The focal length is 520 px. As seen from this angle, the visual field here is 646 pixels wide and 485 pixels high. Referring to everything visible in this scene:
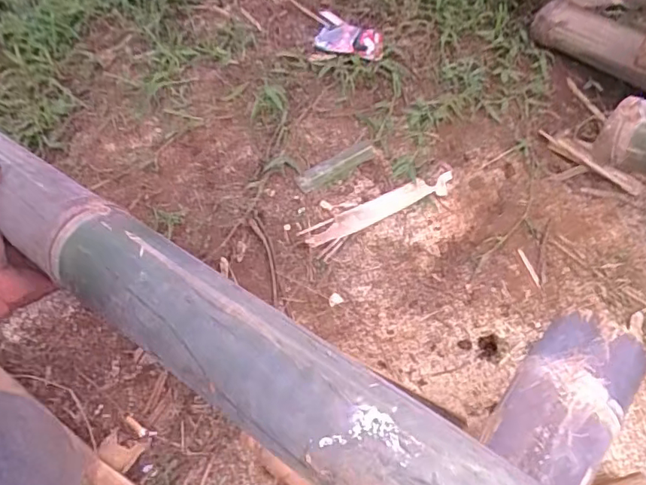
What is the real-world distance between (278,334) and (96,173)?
593mm

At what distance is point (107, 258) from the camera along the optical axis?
0.434 metres

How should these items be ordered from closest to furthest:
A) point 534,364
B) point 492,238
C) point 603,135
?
point 534,364
point 603,135
point 492,238

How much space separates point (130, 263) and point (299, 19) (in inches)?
31.74

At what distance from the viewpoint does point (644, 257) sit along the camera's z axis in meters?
0.738

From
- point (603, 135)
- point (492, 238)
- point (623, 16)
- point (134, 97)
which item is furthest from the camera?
point (623, 16)

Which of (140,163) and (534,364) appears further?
(140,163)

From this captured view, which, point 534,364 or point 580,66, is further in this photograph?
point 580,66

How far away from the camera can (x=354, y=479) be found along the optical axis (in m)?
0.316

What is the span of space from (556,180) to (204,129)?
592 mm

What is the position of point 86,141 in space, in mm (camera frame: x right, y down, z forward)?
(-387, -165, 874)

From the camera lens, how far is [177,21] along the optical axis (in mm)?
1071

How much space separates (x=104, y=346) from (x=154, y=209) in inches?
8.25

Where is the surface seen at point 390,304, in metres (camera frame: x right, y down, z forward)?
(0.093, 0.084, 0.706)

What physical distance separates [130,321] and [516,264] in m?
0.536

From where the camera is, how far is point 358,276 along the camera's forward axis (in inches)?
28.85

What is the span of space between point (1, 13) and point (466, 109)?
0.904 metres

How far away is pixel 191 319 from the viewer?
390 millimetres

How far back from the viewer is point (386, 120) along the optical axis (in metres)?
0.904

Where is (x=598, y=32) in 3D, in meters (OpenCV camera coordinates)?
(0.500, -0.379, 0.922)

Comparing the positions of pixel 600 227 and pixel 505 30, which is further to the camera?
pixel 505 30

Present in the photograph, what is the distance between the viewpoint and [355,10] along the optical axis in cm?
121.0

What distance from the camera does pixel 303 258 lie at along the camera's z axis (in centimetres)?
74.4
